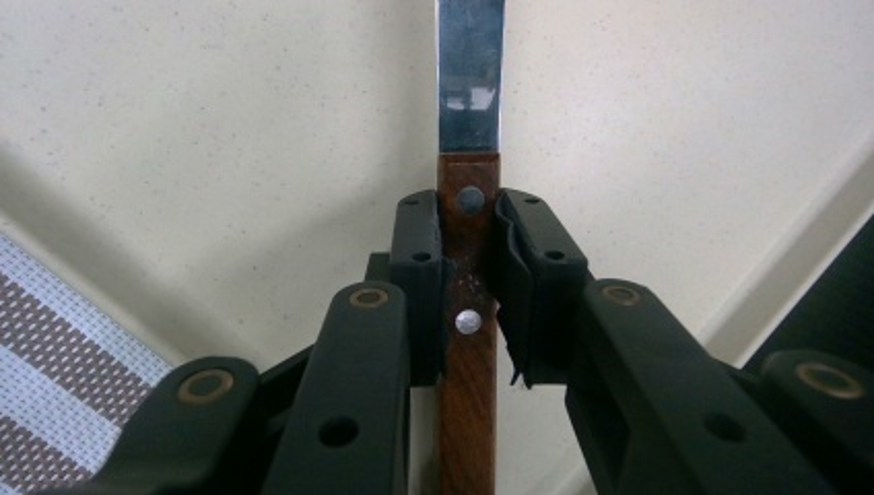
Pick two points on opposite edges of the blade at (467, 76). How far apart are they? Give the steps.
Real size ≈ 1.2 cm
Opposite edges: (440, 76), (499, 76)
Apparent size = 499 - 440 = 59 px
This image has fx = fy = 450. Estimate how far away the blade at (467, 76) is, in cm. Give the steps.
Distance from the camera = focal length · real size / apparent size = 450 · 1.2 / 59 = 9.2 cm
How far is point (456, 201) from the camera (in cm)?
9.4
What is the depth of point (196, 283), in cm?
10.4
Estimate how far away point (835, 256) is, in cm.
14.1
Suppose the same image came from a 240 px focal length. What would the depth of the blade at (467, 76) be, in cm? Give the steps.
Distance from the camera = focal length · real size / apparent size = 240 · 1.2 / 59 = 4.9 cm
